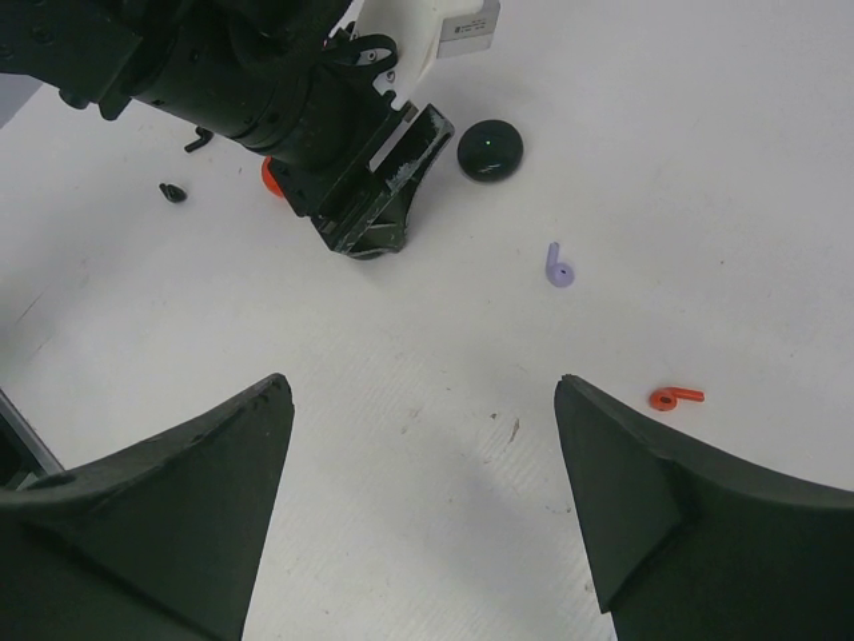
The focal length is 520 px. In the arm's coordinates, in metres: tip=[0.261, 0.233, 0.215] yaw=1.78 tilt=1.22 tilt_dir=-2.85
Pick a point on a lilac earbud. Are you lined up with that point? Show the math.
Lilac earbud: pixel (558, 273)
Where the gripper would land if lowered straight down: (496, 450)
Error right in the image: about 0.047 m
Error up in the image: about 0.114 m
Image right, in the arm's axes = (cos(yaw), sin(yaw)) = (cos(1.78), sin(1.78)) = (-0.208, 0.978)
Image up, in the arm's axes = (-sin(yaw), cos(yaw)) = (-0.978, -0.208)
Move = error right * image right + error up * image up = 0.047 * (-0.208, 0.978) + 0.114 * (-0.978, -0.208) = (-0.121, 0.022) m
New position = tip + move = (0.261, 0.233) + (-0.121, 0.022) = (0.140, 0.255) m
Length of the move = sqrt((-0.121)^2 + 0.022^2) = 0.123 m
Lined up (within 0.02 m)? 0.123 >= 0.02, so no
